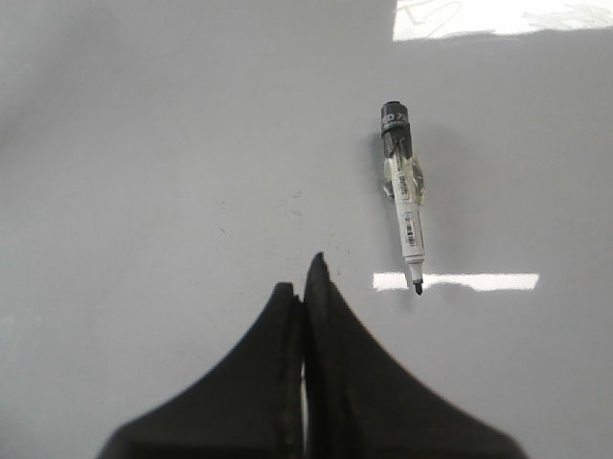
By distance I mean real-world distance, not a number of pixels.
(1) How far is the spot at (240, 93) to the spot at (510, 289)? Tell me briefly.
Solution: I get 0.251 m.
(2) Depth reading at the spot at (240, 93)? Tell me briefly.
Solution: About 0.378 m.
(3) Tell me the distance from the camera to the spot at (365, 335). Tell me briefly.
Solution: Estimated at 0.093 m.
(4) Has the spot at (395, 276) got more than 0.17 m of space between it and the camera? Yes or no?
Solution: yes
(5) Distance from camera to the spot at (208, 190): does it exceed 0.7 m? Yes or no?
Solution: no
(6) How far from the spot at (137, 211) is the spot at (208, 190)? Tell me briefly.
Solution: That's roughly 0.056 m.
